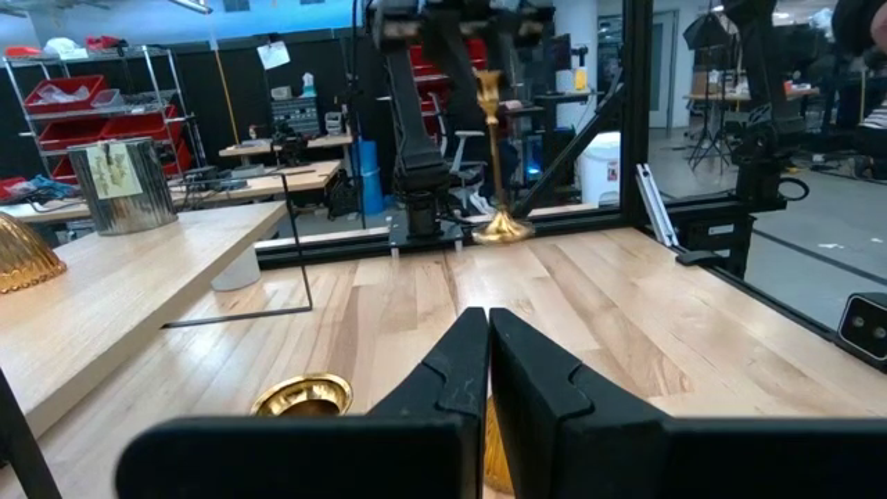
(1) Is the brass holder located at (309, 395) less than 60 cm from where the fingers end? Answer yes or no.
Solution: yes
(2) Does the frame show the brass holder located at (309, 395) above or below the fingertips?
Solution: below
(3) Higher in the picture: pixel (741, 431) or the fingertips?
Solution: the fingertips
